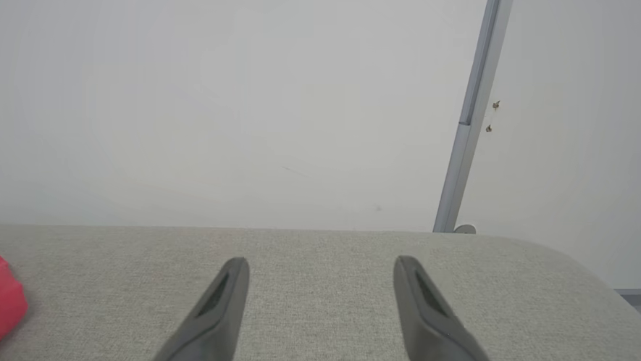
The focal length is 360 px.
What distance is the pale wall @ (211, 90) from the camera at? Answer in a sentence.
Along the camera's viewing axis, the pale wall @ (211, 90) is 19.7 in out.
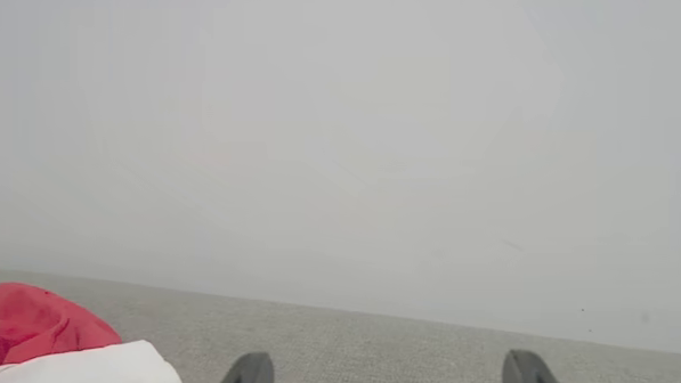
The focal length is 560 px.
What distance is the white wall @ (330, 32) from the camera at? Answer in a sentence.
Along the camera's viewing axis, the white wall @ (330, 32) is 21.7 in out.
